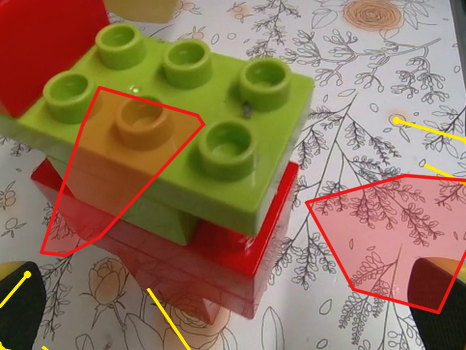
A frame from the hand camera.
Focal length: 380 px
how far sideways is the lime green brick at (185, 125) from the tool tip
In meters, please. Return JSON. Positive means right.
{"right_m": -0.007}
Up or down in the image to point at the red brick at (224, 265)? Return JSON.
{"value": "up"}
